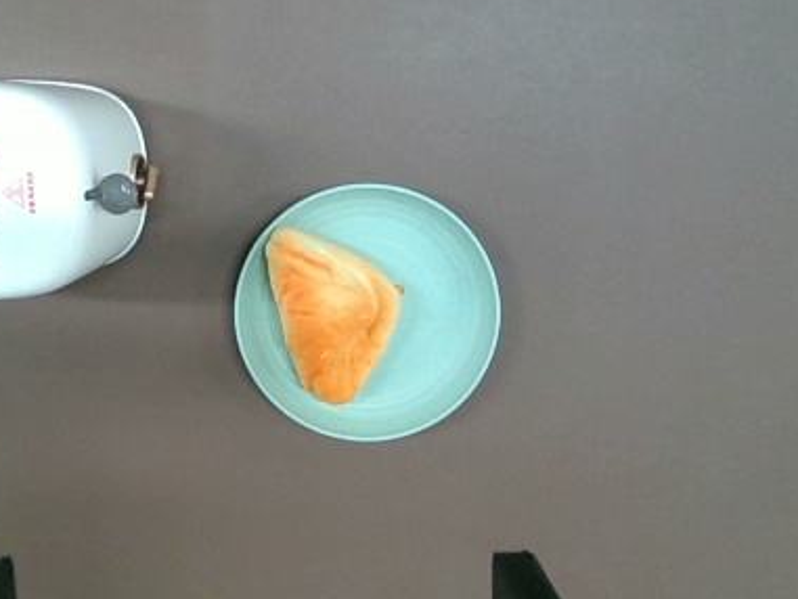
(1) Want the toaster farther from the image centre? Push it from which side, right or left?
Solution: Right
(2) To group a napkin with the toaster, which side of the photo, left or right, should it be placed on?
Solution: Left
